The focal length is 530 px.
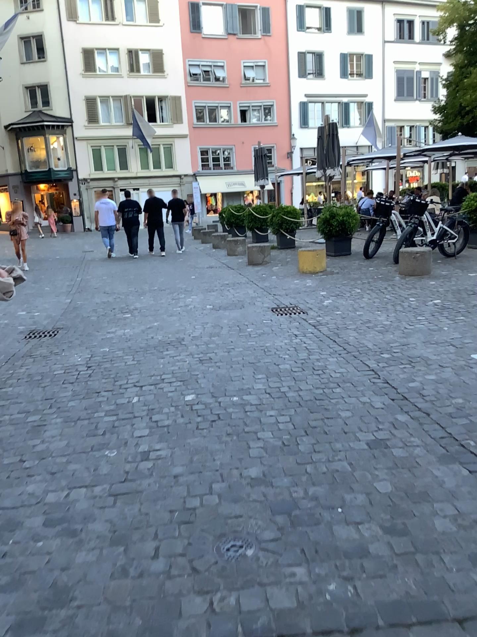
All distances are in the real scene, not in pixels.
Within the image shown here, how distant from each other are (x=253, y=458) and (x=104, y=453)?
815mm

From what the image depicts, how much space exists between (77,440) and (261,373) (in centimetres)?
152

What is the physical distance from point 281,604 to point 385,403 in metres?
1.87

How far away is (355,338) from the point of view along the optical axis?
4875 mm

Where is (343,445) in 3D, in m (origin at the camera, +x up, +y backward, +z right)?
(-0.69, -2.75, 0.55)

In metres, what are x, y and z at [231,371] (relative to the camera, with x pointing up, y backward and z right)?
(-0.46, -4.16, -0.05)

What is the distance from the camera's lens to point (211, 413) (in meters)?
3.31

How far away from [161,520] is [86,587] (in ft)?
1.39

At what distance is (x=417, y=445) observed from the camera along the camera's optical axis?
271 centimetres

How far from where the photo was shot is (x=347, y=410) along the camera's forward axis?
3232mm

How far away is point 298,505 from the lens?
7.24 ft

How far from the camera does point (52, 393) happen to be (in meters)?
3.92

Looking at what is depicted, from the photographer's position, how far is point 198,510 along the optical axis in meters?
2.22

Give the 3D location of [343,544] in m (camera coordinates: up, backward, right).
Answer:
(-0.85, -1.93, 0.39)

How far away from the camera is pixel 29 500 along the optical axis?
95.4 inches

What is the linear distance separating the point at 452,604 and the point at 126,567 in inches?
42.9

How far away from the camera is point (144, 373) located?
4234 millimetres

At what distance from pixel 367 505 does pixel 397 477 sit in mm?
287
